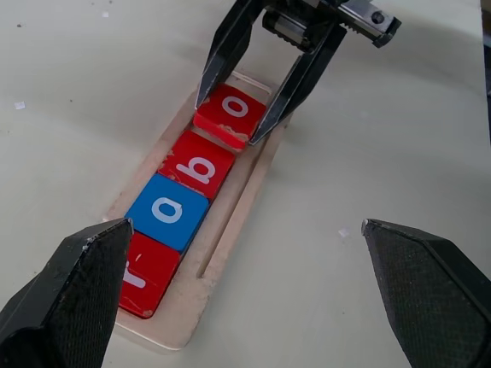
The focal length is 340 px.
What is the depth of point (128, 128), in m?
0.186
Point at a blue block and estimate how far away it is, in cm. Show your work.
Pixel: (167, 213)
Opposite edges: (138, 197), (198, 227)
Size in the image = sqrt((198 - 138)**2 + (227 - 197)**2) = 67 px
Real size ~ 3.1 cm
Depth = focal length * real size / size in the image = 340 * 3.1 / 67 = 15.7 cm
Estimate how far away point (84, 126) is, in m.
0.181
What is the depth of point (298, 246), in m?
0.170
